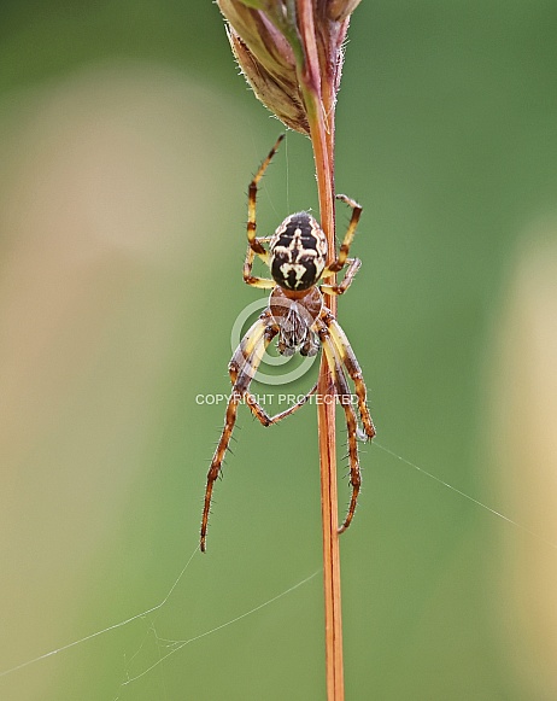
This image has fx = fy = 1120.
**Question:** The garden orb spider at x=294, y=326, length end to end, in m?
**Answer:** About 0.019m

